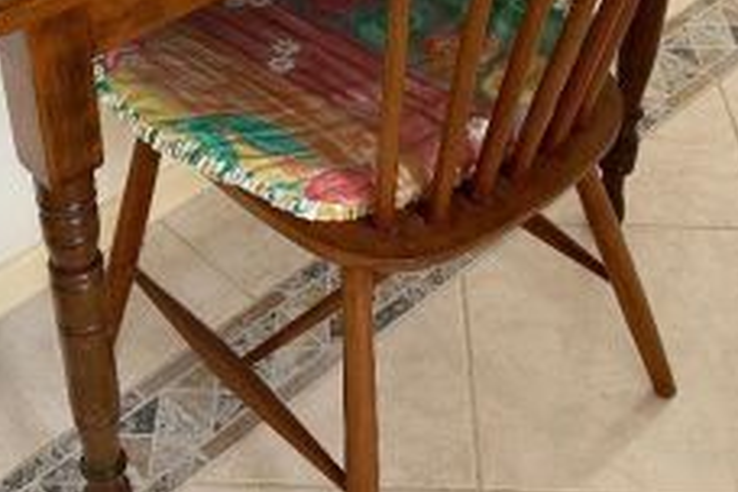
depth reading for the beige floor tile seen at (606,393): 7.5 ft
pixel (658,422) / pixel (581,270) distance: 0.9 ft
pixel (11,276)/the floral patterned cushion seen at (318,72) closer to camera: the floral patterned cushion seen at (318,72)
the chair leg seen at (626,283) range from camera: 7.1 ft
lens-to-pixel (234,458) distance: 7.2 ft
